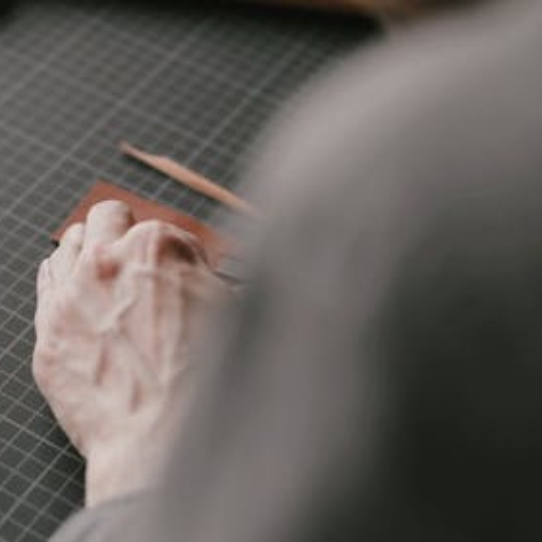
### depth of the wooden handle tool at (189, 178)
(Unit: cm) Roughly is fine.
About 123 cm

### Say the depth of the brown leather piece at (143, 215). (Unit: cm) Roughly is fine.
About 120 cm

